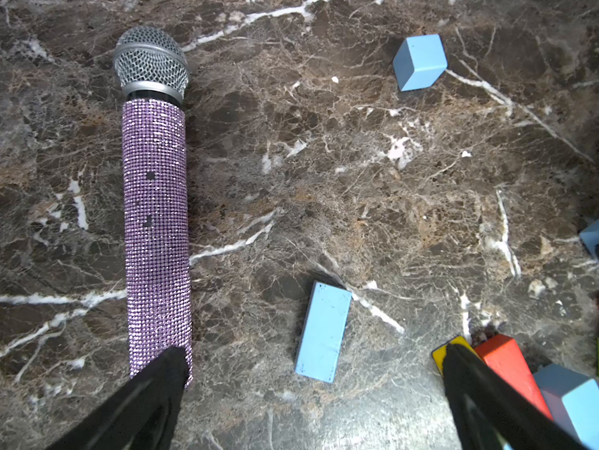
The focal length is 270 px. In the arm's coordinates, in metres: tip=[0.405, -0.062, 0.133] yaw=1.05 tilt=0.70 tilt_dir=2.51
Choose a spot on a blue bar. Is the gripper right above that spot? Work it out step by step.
Blue bar: pixel (323, 333)
Spot straight below the gripper: (297, 309)
Offset right in the image ≈ 0.018 m
Offset up in the image ≈ -0.014 m
Image right, in the arm's axes = (cos(yaw), sin(yaw)) = (cos(1.05), sin(1.05)) = (0.498, 0.867)
Image up, in the arm's axes = (-sin(yaw), cos(yaw)) = (-0.867, 0.498)
Move = offset right · image right + offset up · image up = 0.018 · (0.498, 0.867) + (-0.014) · (-0.867, 0.498) = (0.021, 0.009) m
Goal = tip + move = (0.405, -0.062) + (0.021, 0.009) = (0.426, -0.053) m
Length of the move = √(0.021² + 0.009²) = 0.023 m
Lined up (within 0.02 m)? 0.023 ≥ 0.02, so no
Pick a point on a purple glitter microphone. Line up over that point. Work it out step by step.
Purple glitter microphone: pixel (154, 204)
Spot straight below the gripper: (297, 309)
Offset right in the image ≈ -0.095 m
Offset up in the image ≈ 0.067 m
Image right, in the arm's axes = (cos(yaw), sin(yaw)) = (cos(1.05), sin(1.05)) = (0.498, 0.867)
Image up, in the arm's axes = (-sin(yaw), cos(yaw)) = (-0.867, 0.498)
Move = offset right · image right + offset up · image up = -0.095 · (0.498, 0.867) + 0.067 · (-0.867, 0.498) = (-0.105, -0.049) m
Goal = tip + move = (0.405, -0.062) + (-0.105, -0.049) = (0.300, -0.111) m
Length of the move = √((-0.105)² + (-0.049)²) = 0.116 m
Lined up already (within 0.02 m)? 0.116 ≥ 0.02, so no
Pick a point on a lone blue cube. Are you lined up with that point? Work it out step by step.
Lone blue cube: pixel (420, 61)
Spot straight below the gripper: (297, 309)
Offset right in the image ≈ 0.099 m
Offset up in the image ≈ 0.187 m
Image right, in the arm's axes = (cos(yaw), sin(yaw)) = (cos(1.05), sin(1.05)) = (0.498, 0.867)
Image up, in the arm's axes = (-sin(yaw), cos(yaw)) = (-0.867, 0.498)
Move = offset right · image right + offset up · image up = 0.099 · (0.498, 0.867) + 0.187 · (-0.867, 0.498) = (-0.113, 0.179) m
Goal = tip + move = (0.405, -0.062) + (-0.113, 0.179) = (0.292, 0.117) m
Length of the move = √((-0.113)² + 0.179²) = 0.212 m
Lined up (within 0.02 m)? 0.212 ≥ 0.02, so no
